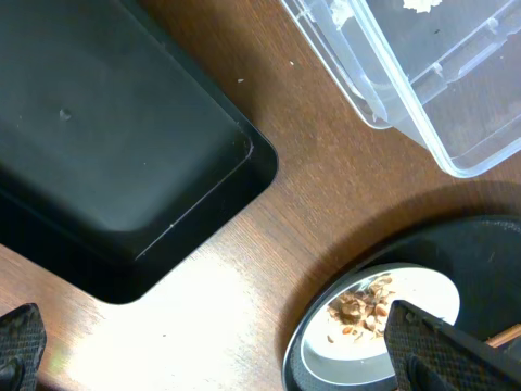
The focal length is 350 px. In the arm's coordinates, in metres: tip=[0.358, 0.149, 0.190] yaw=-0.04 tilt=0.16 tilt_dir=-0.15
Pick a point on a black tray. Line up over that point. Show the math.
Black tray: pixel (56, 128)
Where the gripper would land: (178, 124)
Offset right in the image ≈ -0.088 m
Offset up in the image ≈ 0.000 m
Image right, in the arm's axes = (cos(yaw), sin(yaw)) = (cos(-0.04), sin(-0.04)) = (0.999, -0.040)
Image up, in the arm's axes = (-sin(yaw), cos(yaw)) = (0.040, 0.999)
Move = offset right × image right + offset up × image up = -0.088 × (0.999, -0.040) + 0.000 × (0.040, 0.999) = (-0.088, 0.004) m
Goal = tip + move = (0.358, 0.149) + (-0.088, 0.004) = (0.270, 0.153) m
Distance to move = √((-0.088)² + 0.004²) = 0.088 m
Already lined up (within 0.02 m)? 0.088 ≥ 0.02, so no
